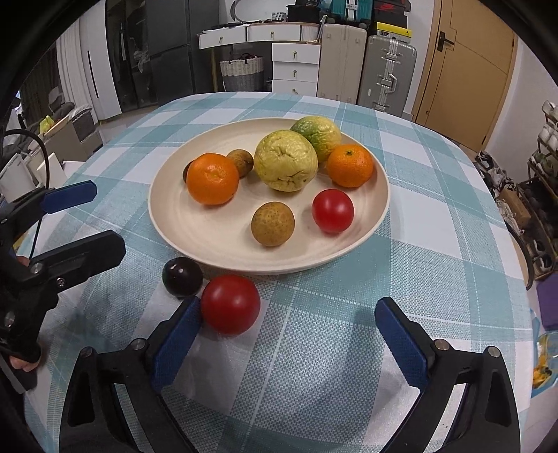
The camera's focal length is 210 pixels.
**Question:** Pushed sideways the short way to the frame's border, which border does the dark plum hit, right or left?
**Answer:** left

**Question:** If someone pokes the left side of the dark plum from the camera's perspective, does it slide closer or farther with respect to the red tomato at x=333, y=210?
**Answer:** closer

